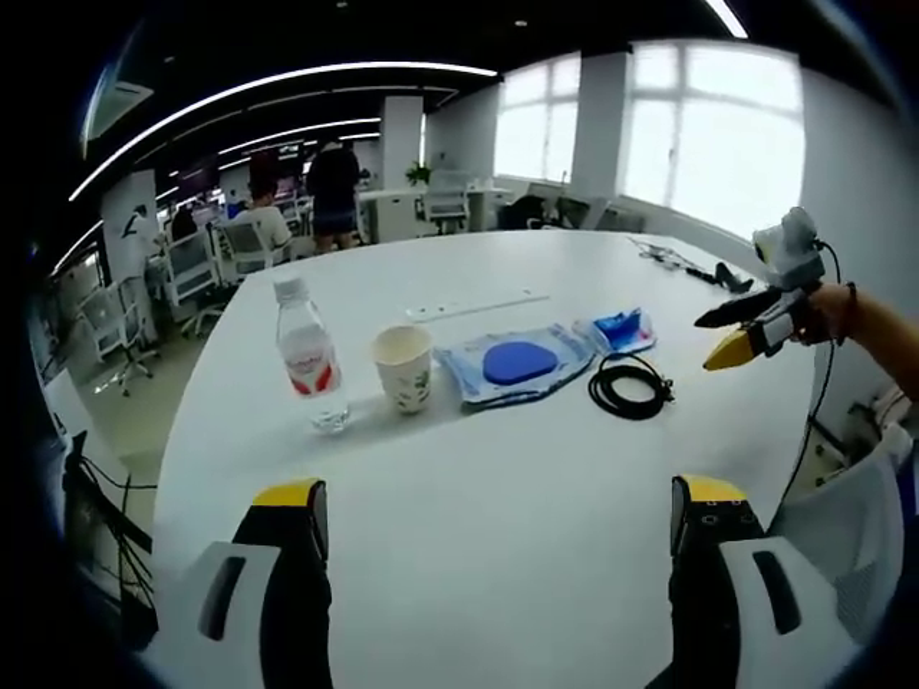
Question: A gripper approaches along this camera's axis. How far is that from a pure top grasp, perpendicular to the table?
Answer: 57°

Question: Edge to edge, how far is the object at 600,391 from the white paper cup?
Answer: 20 centimeters

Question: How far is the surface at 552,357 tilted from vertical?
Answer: 83°

